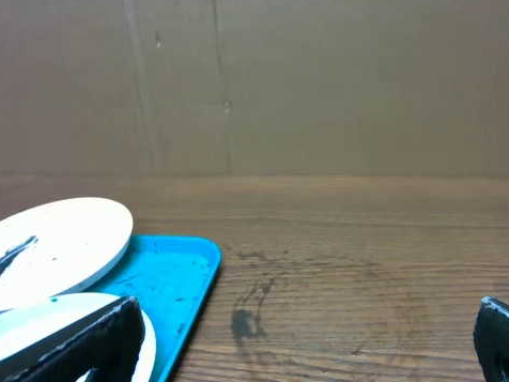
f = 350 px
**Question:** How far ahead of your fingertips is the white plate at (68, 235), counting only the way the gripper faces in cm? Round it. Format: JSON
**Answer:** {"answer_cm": 29}

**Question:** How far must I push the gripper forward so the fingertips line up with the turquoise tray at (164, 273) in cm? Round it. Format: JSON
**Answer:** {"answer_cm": 24}

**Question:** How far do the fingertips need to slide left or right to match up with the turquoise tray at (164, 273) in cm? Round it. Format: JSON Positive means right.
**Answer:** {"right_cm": -16}

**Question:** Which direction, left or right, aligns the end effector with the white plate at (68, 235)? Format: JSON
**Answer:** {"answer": "left"}

